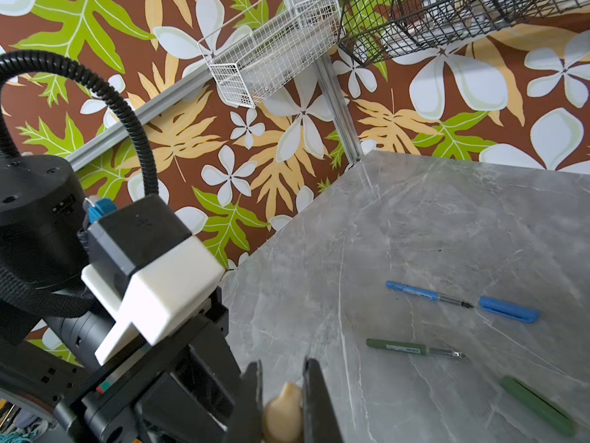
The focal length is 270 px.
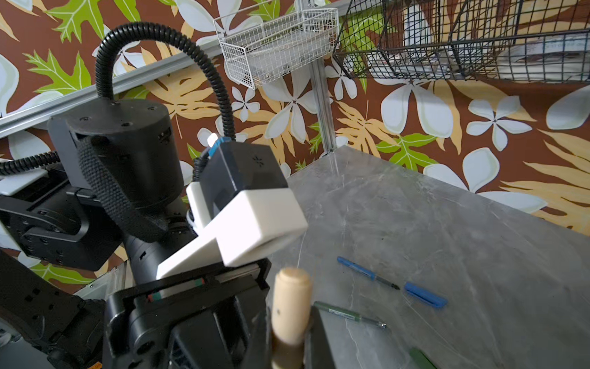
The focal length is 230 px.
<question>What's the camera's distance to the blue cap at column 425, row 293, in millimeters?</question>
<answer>About 389 millimeters.</answer>
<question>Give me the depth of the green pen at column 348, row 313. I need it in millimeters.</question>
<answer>About 393 millimeters.</answer>
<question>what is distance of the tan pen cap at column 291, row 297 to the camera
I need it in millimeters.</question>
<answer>About 72 millimeters.</answer>
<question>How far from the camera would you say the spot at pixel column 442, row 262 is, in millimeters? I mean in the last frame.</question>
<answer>About 433 millimeters.</answer>
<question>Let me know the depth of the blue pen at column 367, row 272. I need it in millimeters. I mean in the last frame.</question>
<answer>About 445 millimeters.</answer>
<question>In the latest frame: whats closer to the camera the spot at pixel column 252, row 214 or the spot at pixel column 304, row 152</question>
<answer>The spot at pixel column 252, row 214.</answer>
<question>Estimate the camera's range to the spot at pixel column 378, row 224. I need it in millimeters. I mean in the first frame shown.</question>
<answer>About 600 millimeters.</answer>
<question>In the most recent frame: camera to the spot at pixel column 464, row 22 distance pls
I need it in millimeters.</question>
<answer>About 414 millimeters.</answer>
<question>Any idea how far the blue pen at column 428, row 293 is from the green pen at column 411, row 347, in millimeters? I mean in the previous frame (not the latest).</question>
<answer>About 84 millimeters.</answer>
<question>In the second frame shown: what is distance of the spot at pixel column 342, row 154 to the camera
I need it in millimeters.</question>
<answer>About 819 millimeters.</answer>
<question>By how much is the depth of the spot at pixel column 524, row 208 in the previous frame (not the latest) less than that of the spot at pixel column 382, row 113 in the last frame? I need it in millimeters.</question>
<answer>187 millimeters.</answer>
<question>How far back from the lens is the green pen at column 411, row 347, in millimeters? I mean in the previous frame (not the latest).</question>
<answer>About 386 millimeters.</answer>
